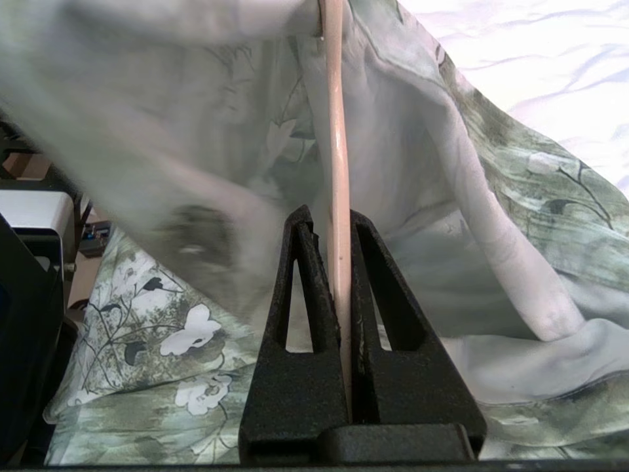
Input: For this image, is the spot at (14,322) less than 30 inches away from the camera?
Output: yep
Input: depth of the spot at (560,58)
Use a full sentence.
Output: Looking through the camera, the spot at (560,58) is about 16.4 inches away.
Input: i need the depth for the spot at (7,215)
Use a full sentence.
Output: From the viewpoint of this photo, the spot at (7,215) is 18.0 inches away.
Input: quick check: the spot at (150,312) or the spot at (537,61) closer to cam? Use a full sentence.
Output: Out of the spot at (150,312) and the spot at (537,61), closest to the camera is the spot at (150,312).
